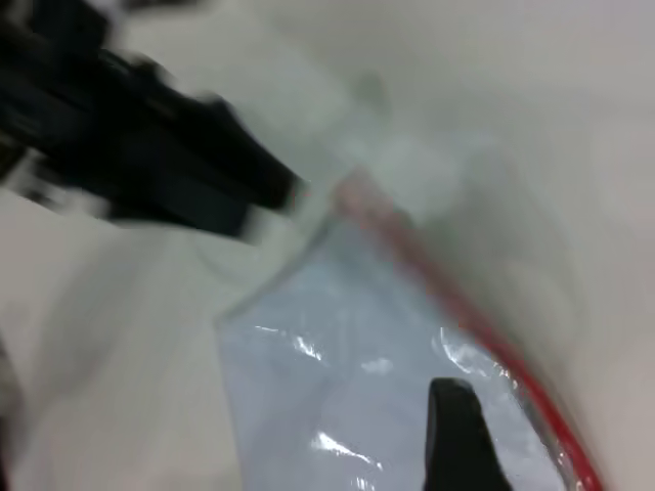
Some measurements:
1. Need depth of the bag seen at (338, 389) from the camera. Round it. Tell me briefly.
Looking through the camera, the bag seen at (338, 389) is about 17in away.
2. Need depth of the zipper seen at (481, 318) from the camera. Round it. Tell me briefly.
Looking through the camera, the zipper seen at (481, 318) is about 15in away.
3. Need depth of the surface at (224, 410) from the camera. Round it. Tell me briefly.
Looking through the camera, the surface at (224, 410) is about 19in away.
